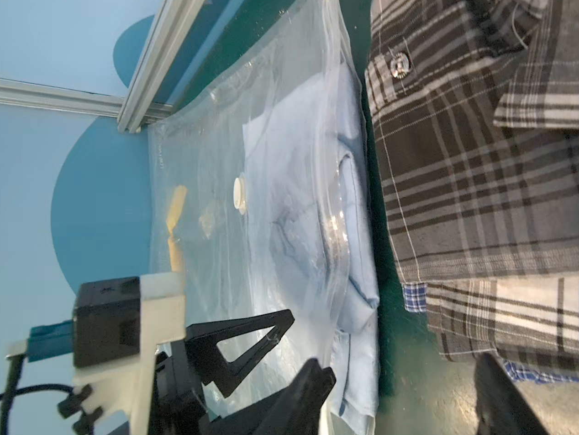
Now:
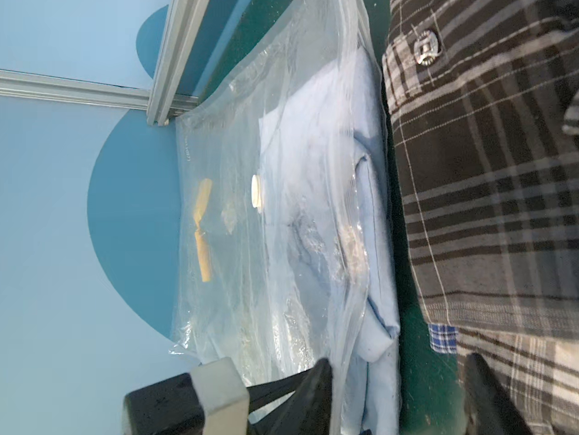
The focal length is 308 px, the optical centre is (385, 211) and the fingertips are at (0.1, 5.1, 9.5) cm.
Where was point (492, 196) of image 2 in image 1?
[449, 176]
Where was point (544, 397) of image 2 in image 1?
[489, 323]
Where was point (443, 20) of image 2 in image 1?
[412, 46]
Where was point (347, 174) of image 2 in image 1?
[331, 171]
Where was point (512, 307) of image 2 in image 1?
[466, 258]
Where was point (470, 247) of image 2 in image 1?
[435, 217]
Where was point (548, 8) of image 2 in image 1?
[482, 41]
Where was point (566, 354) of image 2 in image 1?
[504, 289]
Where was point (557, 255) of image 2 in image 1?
[495, 214]
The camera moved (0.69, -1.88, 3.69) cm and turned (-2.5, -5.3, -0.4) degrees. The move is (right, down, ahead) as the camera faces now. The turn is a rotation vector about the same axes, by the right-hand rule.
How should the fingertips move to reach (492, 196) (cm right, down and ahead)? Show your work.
Match in image 1: (449, 176)
Lens distortion: small
Without the rotation = (449, 176) rotated by (2.5, 5.3, 0.4) degrees = (480, 162)
Shift in y = 162 - 196 = -34 px
Pixels from centre = 162 - 211 = -49 px
Depth = (focal length · move down - pixels from centre · move ahead) / shift = (308 · (-1.88) - (-49) · 3.69) / (-34) = (-579.04 - (-180.81)) / (-34) = -398.23 / (-34) = 11.7 cm
Right of the camera = (x - centre x) · depth / focal length = (492 - 385) · 11.7 / 308 = 4.1 cm
Down from the camera = (y - centre y) · depth / focal length = (196 - 211) · 11.7 / 308 = -0.6 cm
Offset = (right, down, depth) - fingertips = (4.1, -0.6, 11.7) - (0.1, 5.1, 9.5) = (4.0, -5.7, 2.2) cm
If I closed now, would that point be between the fingertips? no
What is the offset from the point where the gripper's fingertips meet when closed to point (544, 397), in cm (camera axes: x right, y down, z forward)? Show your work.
Match in image 1: (489, 323)
Lens distortion: small
Without the rotation = (489, 323) rotated by (2.5, 5.3, 0.4) degrees = (519, 313)
Shift in y = 313 - 397 = -84 px
Pixels from centre = 313 - 211 = 102 px
Depth = (focal length · move down - pixels from centre · move ahead) / shift = (308 · (-1.88) - 102 · 3.69) / (-84) = (-579.04 - 376.38) / (-84) = -955.42 / (-84) = 11.4 cm
Right of the camera ≈ 5.9 cm
Down from the camera ≈ 6.4 cm
Offset = (right, down, depth) - fingertips = (5.9, 6.4, 11.4) - (0.1, 5.1, 9.5) = (5.8, 1.3, 1.9) cm
If I closed now, would that point be between the fingertips? no
